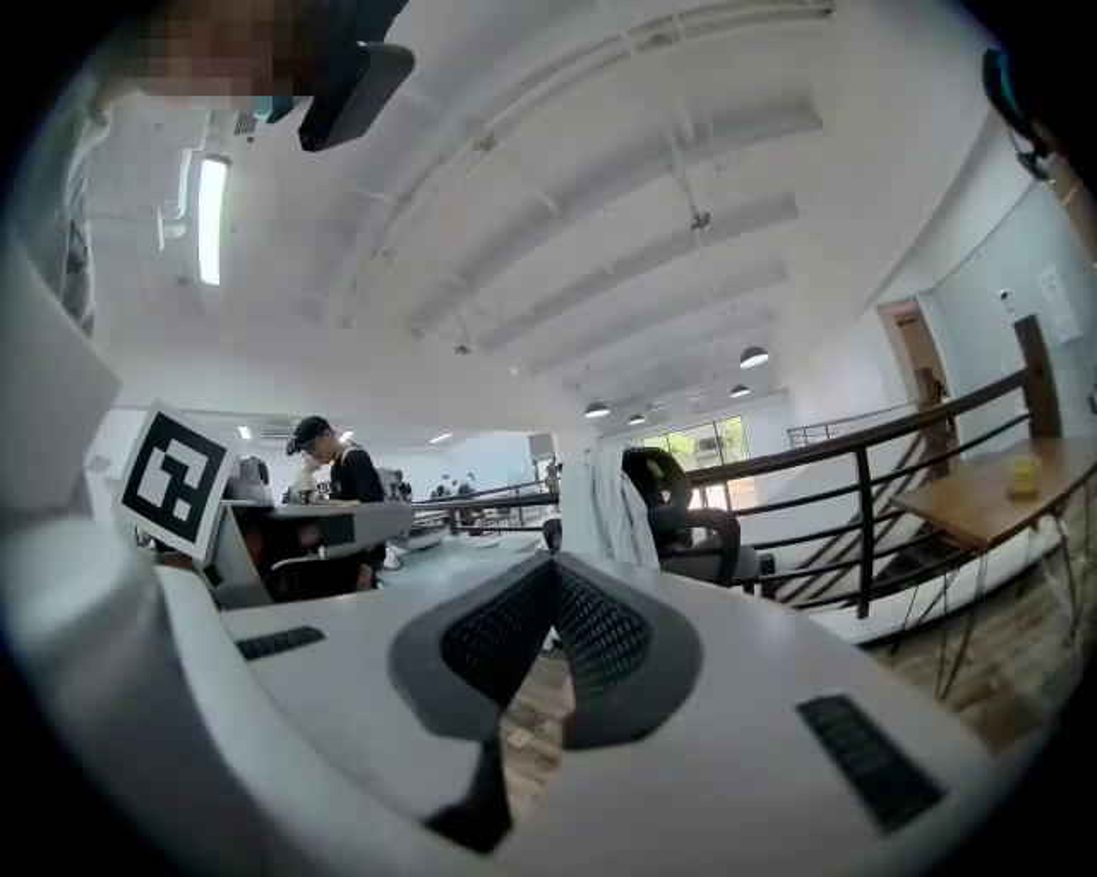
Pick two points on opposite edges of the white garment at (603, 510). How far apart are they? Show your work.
Real span ~ 17.0 cm
Edges: (562, 517), (645, 505)
Apparent span = sqrt((645 - 562)**2 + (517 - 505)**2) = 84 px
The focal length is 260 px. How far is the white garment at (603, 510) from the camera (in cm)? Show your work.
Depth = focal length * real span / apparent span = 260 * 17.0 / 84 = 52.6 cm
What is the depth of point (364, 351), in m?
3.272
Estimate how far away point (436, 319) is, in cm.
339.1
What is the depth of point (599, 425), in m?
6.739
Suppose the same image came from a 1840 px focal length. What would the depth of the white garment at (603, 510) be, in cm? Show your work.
Depth = focal length * real span / apparent span = 1840 * 17.0 / 84 = 372.4 cm
